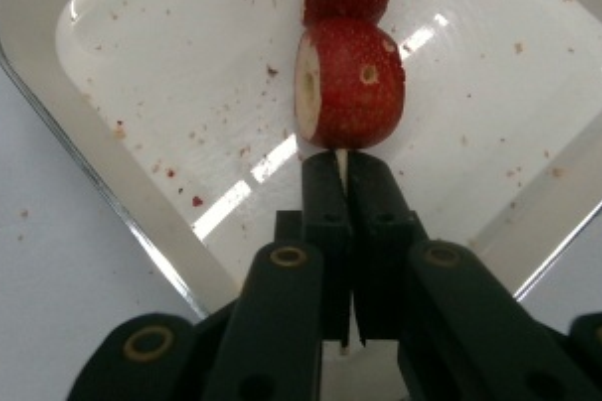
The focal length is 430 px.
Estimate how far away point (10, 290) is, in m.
0.110
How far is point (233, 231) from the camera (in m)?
0.113
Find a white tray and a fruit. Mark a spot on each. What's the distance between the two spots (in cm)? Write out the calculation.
White tray: at (146, 28), depth ≈ 12.7 cm
Fruit: at (350, 72), depth ≈ 8.6 cm
Gap across the image ≈ 5.9 cm
Depth gap = 12.7 − 8.6 = 4.1 cm
Total distance = √(gap across the image² + depth gap²) = √(5.9² + 4.1²) = 7.2 cm
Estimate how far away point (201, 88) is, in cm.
12.2
